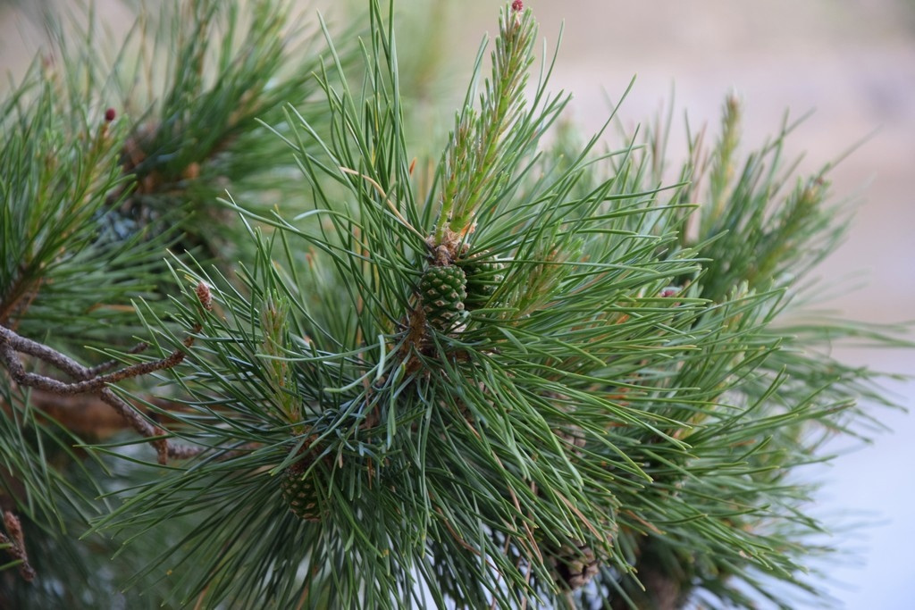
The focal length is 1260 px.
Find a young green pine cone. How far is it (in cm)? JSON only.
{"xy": [443, 296], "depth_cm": 54.2}
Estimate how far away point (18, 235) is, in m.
0.65
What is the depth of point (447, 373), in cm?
55.3
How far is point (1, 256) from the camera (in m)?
0.64
